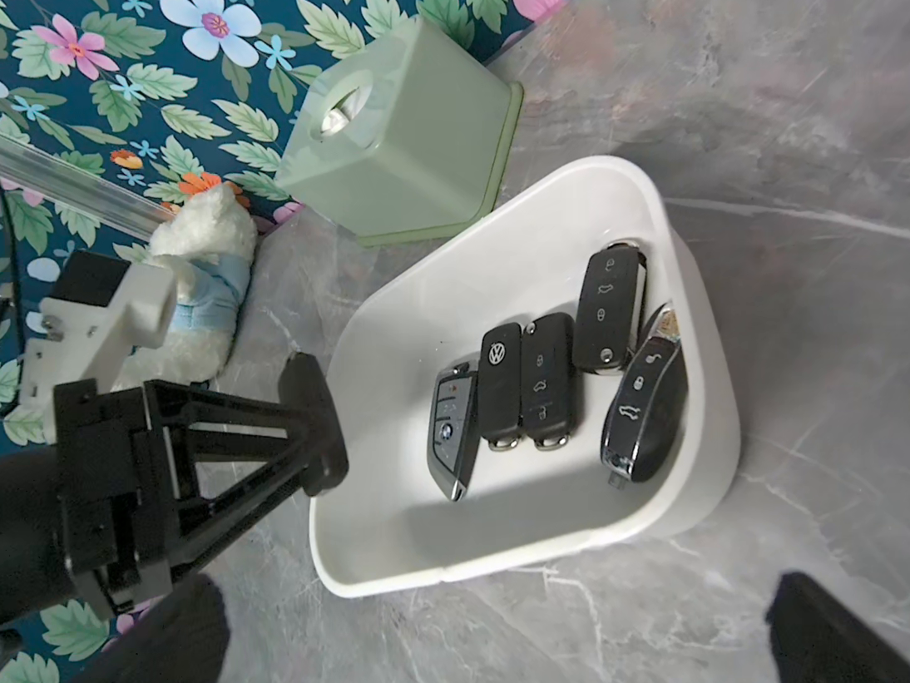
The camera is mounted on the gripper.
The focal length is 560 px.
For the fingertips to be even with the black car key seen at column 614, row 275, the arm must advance 19.8 cm.
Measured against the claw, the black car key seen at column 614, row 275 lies right.
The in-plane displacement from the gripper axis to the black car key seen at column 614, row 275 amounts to 6.7 cm to the right and 3.6 cm down.
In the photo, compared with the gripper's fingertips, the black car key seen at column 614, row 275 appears higher.
